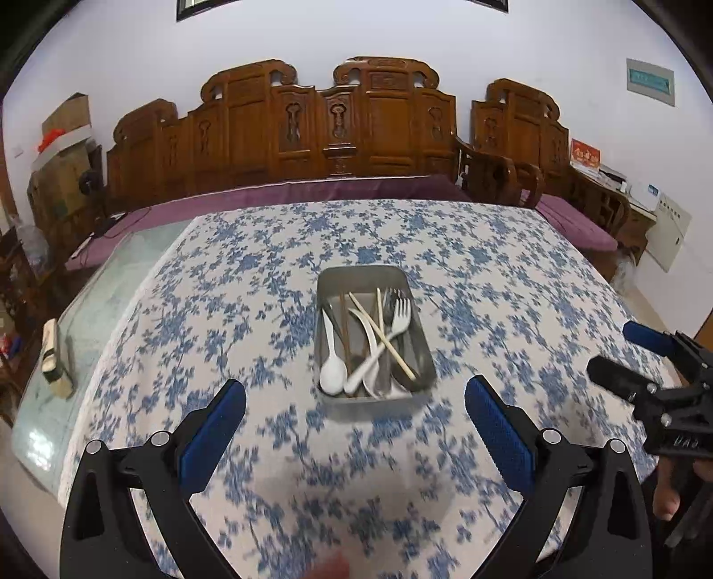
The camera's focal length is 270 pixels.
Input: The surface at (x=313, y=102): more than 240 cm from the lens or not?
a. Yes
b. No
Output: b. No
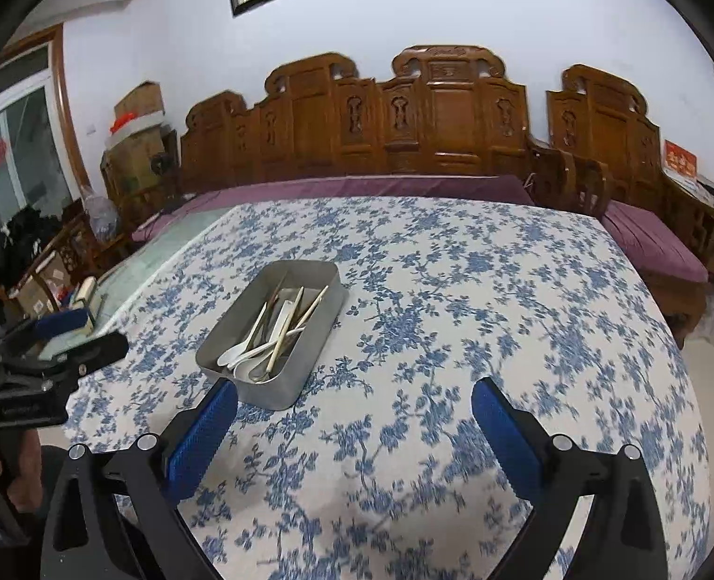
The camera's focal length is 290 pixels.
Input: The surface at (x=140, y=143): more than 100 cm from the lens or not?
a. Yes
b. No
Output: a. Yes
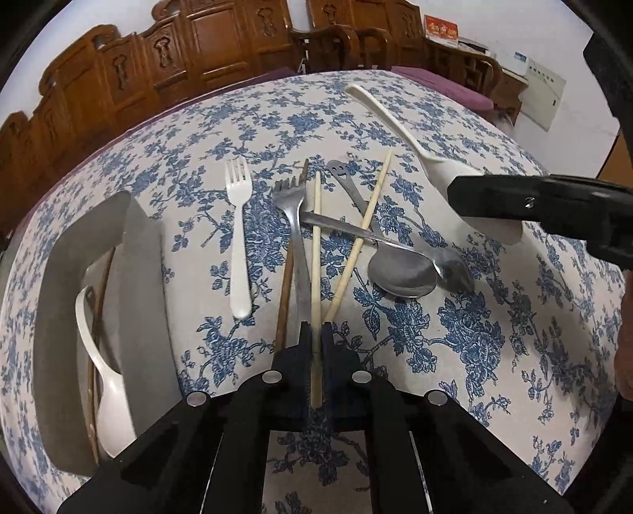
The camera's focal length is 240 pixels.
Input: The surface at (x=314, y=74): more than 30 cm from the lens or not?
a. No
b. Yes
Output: b. Yes
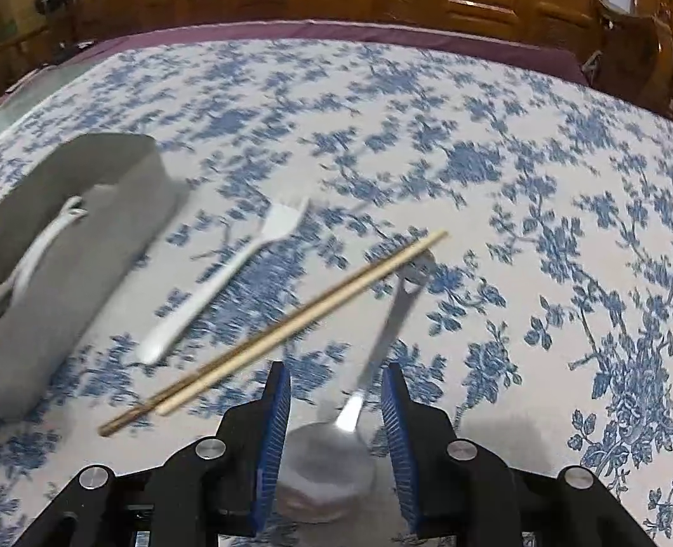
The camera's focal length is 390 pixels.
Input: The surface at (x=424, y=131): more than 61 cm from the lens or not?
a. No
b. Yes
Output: a. No
